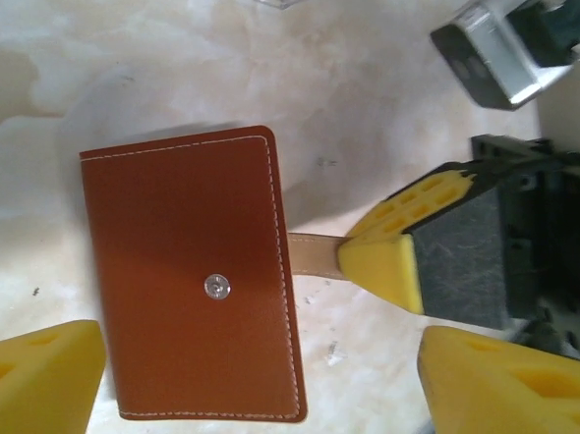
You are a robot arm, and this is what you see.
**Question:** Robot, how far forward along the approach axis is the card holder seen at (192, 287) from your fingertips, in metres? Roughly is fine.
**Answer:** 0.04

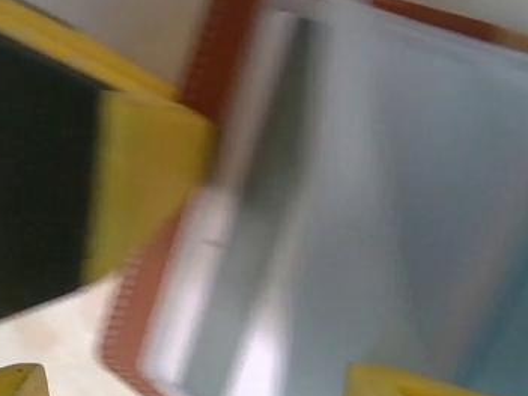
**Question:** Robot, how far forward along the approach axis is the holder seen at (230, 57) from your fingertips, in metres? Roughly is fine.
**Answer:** 0.05

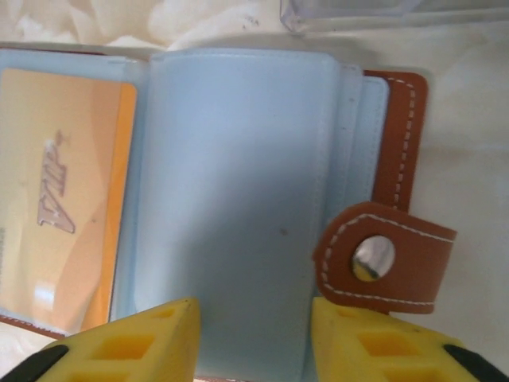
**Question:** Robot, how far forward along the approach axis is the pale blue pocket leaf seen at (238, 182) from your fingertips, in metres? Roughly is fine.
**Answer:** 0.01

